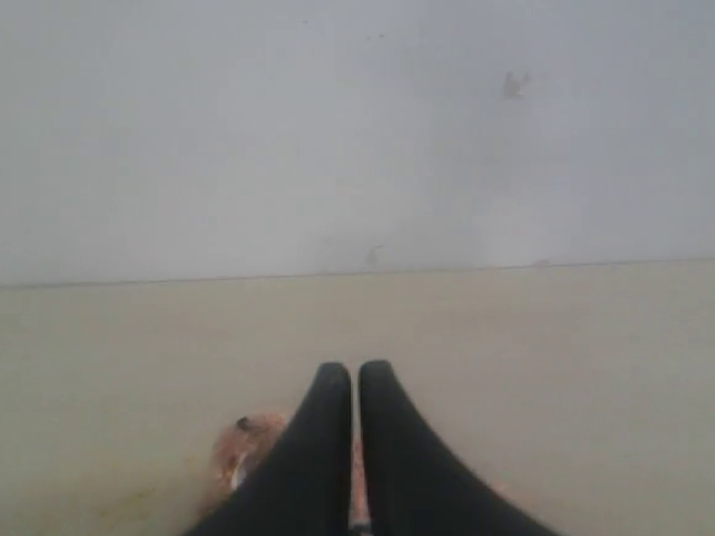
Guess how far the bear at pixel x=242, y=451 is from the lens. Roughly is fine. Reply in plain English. Estimated at 37 cm.
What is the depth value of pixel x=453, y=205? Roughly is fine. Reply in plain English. 65 cm from the camera.
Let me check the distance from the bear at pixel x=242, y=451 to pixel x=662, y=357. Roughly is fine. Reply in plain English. Best guess: 44 cm.
